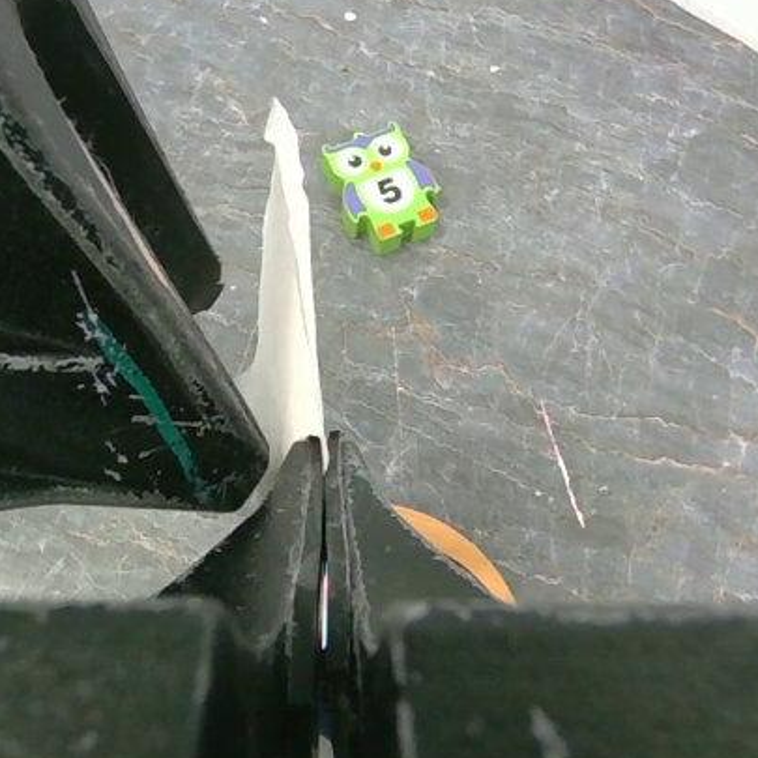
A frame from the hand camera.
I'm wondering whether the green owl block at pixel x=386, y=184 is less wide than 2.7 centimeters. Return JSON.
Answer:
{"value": false}
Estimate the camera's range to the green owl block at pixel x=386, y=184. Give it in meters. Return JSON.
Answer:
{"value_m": 0.453}
